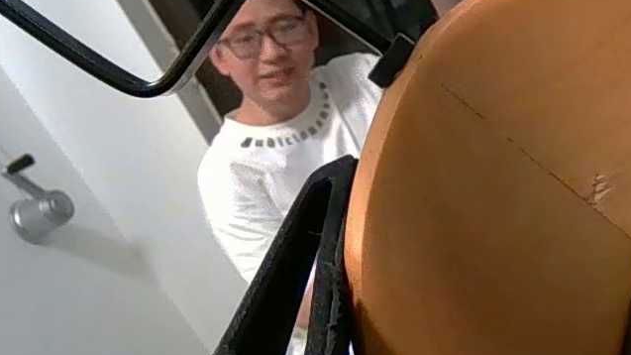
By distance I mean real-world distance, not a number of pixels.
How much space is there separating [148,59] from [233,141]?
38.3cm

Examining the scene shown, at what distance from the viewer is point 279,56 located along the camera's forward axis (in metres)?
1.175

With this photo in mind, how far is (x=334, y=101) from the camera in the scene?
1259 millimetres

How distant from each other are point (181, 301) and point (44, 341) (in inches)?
14.62

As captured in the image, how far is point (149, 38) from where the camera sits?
1.480m

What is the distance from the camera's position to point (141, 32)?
4.839 ft

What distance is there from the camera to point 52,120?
155.8 cm

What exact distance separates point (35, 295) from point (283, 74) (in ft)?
2.174

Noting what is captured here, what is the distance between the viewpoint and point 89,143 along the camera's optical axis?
1561 mm

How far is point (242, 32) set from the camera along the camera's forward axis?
1169 millimetres

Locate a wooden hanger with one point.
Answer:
(578, 140)

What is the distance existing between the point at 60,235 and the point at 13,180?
0.490 ft

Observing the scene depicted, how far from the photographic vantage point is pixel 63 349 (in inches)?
53.35

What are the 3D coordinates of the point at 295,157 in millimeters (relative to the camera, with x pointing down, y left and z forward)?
(-37, 33, 1222)

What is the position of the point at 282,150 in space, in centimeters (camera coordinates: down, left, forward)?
(-5.0, 5.6, 121.4)
